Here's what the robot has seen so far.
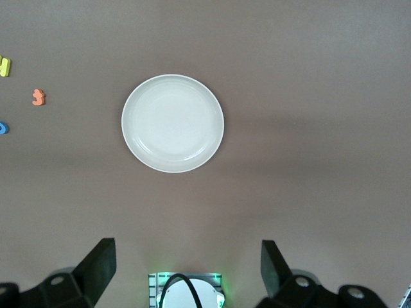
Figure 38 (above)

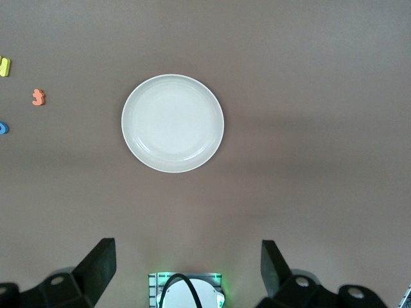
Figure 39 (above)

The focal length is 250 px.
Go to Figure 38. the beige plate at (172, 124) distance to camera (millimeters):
502
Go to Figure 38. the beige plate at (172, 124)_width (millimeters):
199
